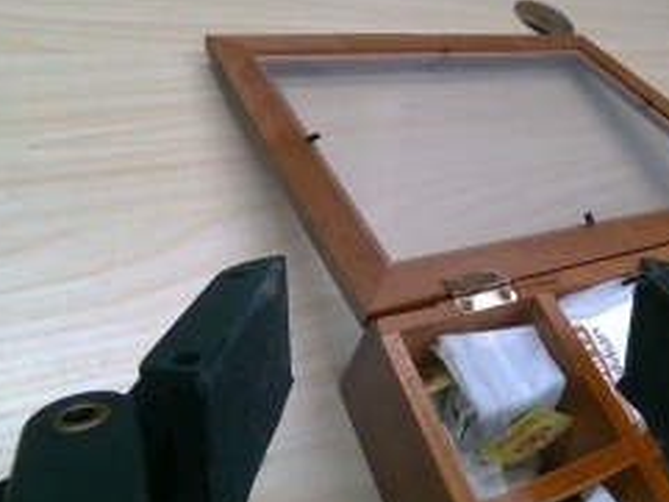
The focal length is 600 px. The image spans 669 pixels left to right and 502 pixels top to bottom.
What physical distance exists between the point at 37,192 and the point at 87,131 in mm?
39

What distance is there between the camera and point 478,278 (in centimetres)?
20.7

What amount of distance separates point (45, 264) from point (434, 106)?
0.202 metres

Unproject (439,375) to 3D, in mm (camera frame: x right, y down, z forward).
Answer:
(36, 42, 199)

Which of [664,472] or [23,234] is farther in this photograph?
[23,234]

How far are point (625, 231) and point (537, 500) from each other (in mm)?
131

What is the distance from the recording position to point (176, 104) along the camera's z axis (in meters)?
0.301

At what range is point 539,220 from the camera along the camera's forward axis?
0.925 feet

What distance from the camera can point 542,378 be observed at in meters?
0.189

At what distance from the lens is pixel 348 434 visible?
0.216m

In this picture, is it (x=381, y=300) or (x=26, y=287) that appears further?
(x=26, y=287)

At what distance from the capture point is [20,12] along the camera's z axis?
1.040 feet

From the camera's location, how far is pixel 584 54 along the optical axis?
38.9cm

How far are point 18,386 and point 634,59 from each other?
44.8cm

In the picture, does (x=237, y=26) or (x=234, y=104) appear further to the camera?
(x=237, y=26)

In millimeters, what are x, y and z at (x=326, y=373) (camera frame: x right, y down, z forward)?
(-2, 46, 229)

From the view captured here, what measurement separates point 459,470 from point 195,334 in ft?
0.365

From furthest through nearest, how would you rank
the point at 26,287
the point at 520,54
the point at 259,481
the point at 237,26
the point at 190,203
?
1. the point at 520,54
2. the point at 237,26
3. the point at 190,203
4. the point at 26,287
5. the point at 259,481

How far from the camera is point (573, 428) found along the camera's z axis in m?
0.194

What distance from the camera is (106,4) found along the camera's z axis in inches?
13.22

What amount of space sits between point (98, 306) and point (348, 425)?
100 millimetres

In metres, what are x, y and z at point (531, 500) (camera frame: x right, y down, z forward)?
(0.055, 0.069, 0.159)

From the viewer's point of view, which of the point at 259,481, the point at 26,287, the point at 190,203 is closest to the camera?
the point at 259,481
